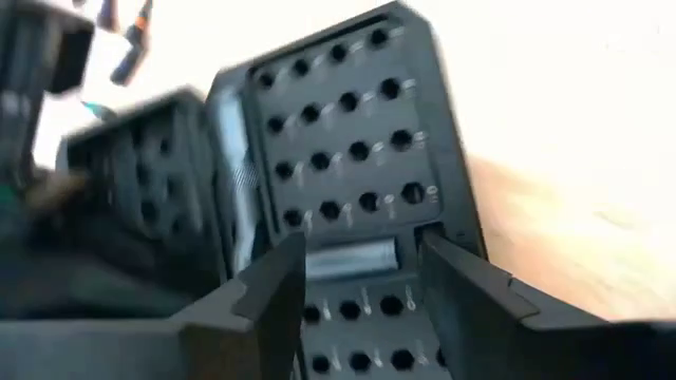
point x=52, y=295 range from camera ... 111 mm
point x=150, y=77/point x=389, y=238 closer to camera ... point x=389, y=238
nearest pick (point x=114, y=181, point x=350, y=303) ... point x=350, y=303
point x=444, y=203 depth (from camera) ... 102 mm
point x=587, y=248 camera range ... 107 mm
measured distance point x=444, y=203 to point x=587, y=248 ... 49 mm
